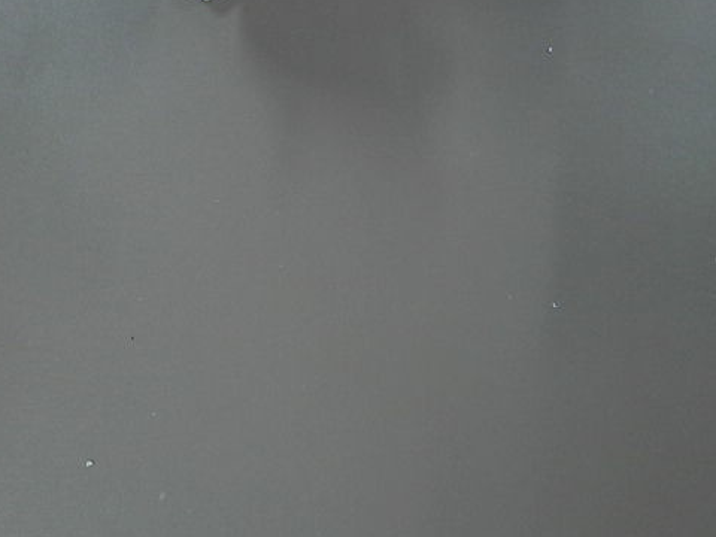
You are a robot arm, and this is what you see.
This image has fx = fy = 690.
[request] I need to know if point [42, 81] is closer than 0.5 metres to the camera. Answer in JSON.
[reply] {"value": true}
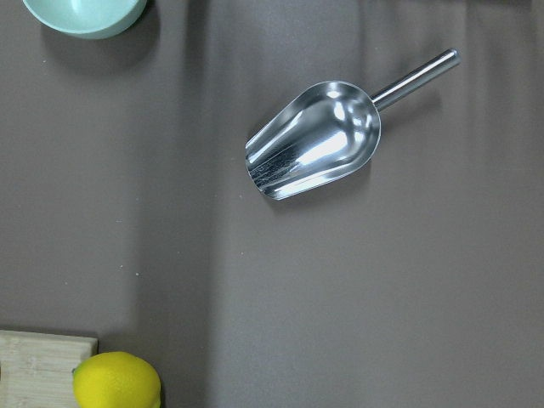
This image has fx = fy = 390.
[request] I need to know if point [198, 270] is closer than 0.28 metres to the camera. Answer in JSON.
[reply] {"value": false}
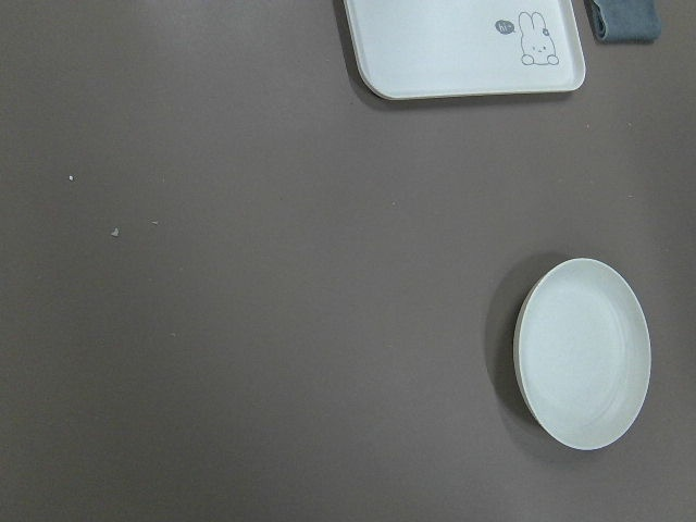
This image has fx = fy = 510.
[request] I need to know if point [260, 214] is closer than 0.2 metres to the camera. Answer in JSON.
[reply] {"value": false}
